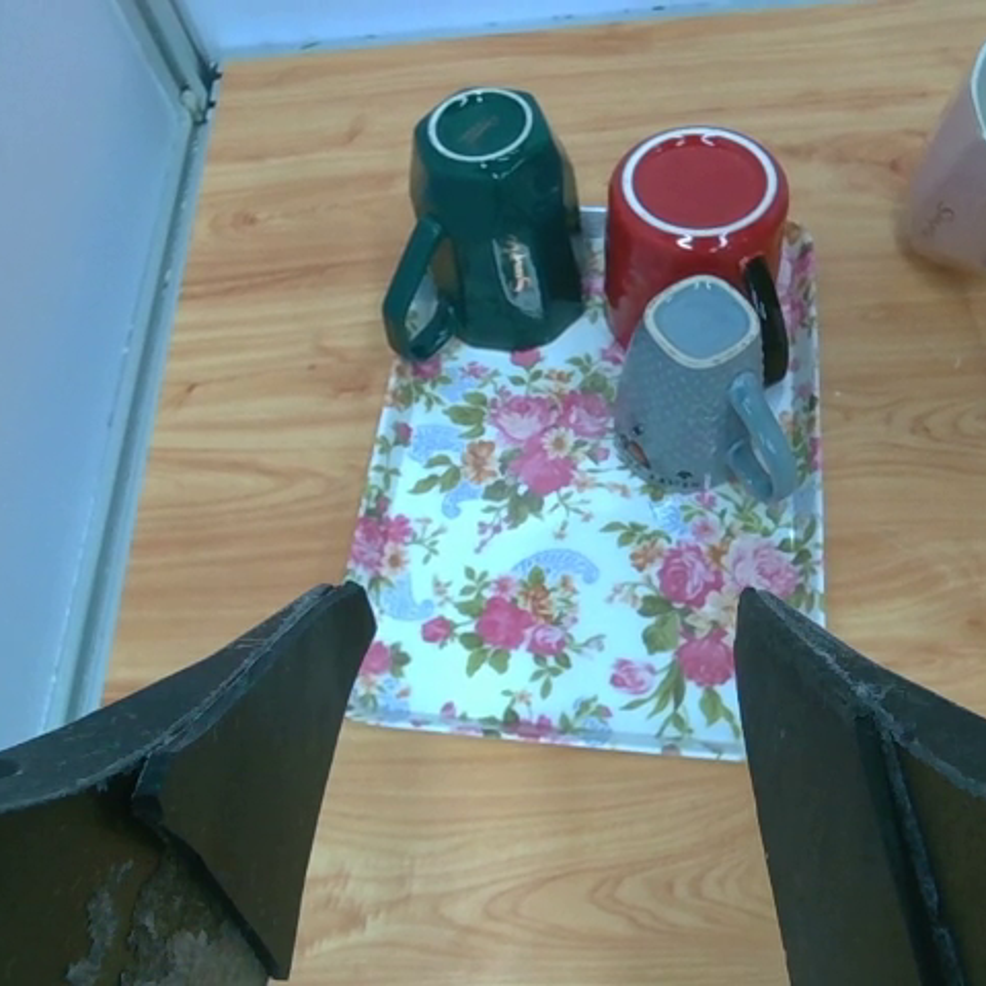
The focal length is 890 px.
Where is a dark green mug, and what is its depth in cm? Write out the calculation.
Location: (485, 278)
Endpoints: (471, 89), (485, 348)
Size in pixels = √((485 − 471)² + (348 − 89)²) = 259 px
Physical size ≈ 12.4 cm
Depth = focal length × physical size ÷ size in pixels = 890 × 12.4 ÷ 259 = 42.6 cm
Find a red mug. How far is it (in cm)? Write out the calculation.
Location: (697, 200)
Endpoints: (607, 253), (779, 253)
Size in pixels = 779 − 607 = 172 px
Physical size ≈ 7.9 cm
Depth = focal length × physical size ÷ size in pixels = 890 × 7.9 ÷ 172 = 40.9 cm
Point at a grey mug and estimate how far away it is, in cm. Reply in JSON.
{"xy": [697, 426], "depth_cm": 38.1}
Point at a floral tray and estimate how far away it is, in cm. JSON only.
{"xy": [553, 576], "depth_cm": 41.3}
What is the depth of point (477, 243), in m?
0.411
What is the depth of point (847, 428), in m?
0.439
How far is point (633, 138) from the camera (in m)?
0.542
